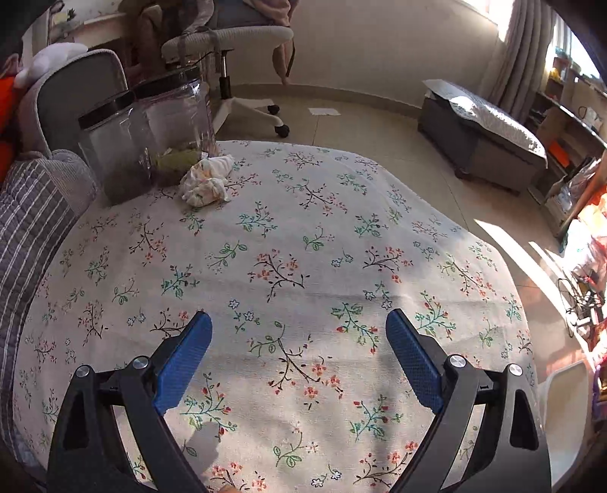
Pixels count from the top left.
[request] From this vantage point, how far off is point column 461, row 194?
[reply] Point column 461, row 194 sits about 0.777 m away.
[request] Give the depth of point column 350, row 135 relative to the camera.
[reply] That's 0.991 m.
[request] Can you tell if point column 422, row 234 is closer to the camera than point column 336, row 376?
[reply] No.
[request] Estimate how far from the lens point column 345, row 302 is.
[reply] The depth is 0.202 m.
